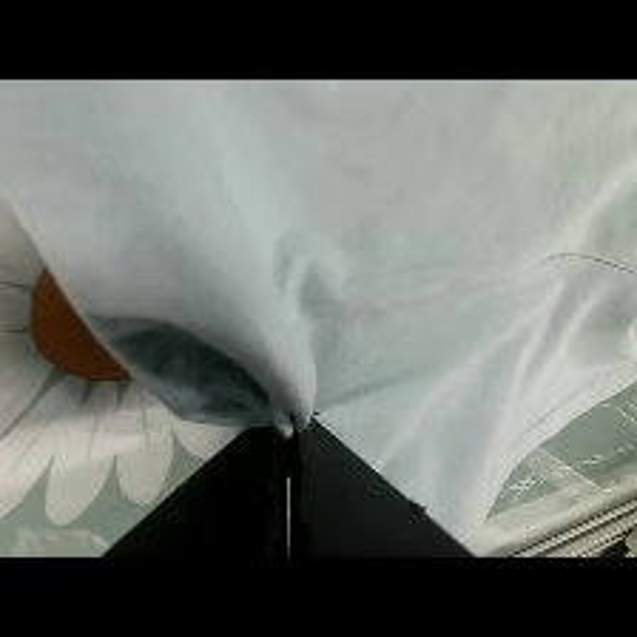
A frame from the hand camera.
Which has the larger distance to the camera, the spot at (410, 203) or the spot at (24, 308)?

the spot at (410, 203)

Checking: how far is the spot at (24, 308) from the spot at (35, 248) in cm?

approx. 1.2 centimetres

Camera-to-spot at (109, 143) range in cm?

approx. 11.6 centimetres

Given the spot at (35, 248) and the spot at (325, 226), return the one farther from the camera.

the spot at (325, 226)

